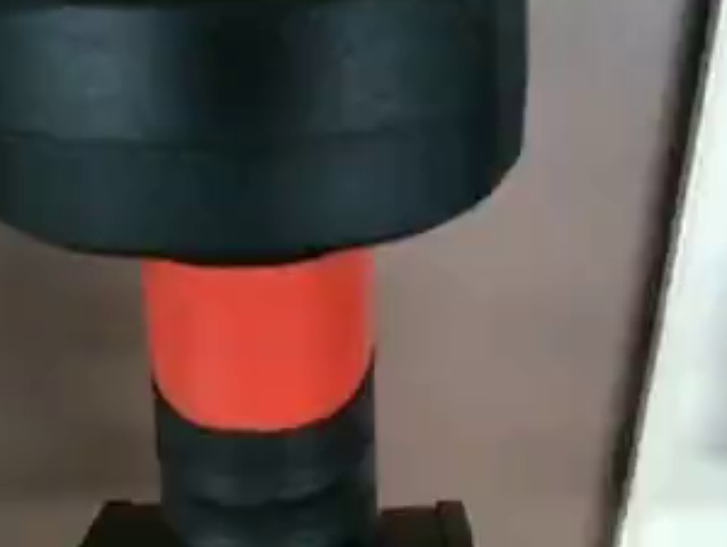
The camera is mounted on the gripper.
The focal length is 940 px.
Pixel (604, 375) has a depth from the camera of 0.323m.
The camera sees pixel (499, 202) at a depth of 0.300m.
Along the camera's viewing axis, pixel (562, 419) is 0.328m out.
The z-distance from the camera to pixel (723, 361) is 0.321m.
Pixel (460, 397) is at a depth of 0.324m.
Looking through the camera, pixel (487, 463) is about 0.333m away.
